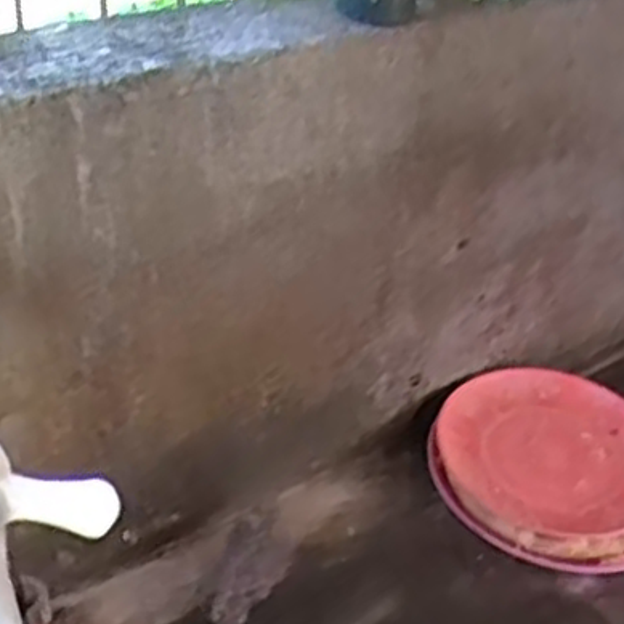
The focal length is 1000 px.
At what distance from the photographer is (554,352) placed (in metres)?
0.953

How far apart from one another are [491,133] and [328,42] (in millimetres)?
187

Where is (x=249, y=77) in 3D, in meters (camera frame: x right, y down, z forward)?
(-0.038, -0.141, 0.597)

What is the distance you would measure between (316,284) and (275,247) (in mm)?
55

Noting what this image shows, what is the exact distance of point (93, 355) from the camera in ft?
2.127

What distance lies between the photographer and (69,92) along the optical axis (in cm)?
53.6

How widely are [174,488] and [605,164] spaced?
449 mm

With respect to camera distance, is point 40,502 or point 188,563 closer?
point 40,502

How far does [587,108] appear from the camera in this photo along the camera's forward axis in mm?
788

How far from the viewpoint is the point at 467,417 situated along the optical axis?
876mm

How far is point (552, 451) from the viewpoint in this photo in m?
0.844

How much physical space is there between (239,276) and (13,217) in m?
0.171

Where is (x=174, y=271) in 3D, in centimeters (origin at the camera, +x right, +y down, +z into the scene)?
(-8.8, -2.6, 64.7)

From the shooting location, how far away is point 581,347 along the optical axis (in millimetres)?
982

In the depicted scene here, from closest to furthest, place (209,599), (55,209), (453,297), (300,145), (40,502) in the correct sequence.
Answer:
(40,502), (55,209), (300,145), (209,599), (453,297)

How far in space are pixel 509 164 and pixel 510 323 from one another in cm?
16.7

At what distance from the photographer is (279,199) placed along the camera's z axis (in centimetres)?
66.3

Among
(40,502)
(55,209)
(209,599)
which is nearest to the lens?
(40,502)

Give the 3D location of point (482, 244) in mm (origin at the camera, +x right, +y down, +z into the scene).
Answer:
(139, -55, 811)

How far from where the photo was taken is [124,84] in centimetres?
55.2

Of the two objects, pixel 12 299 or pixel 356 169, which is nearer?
pixel 12 299

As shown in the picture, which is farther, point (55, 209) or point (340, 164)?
point (340, 164)
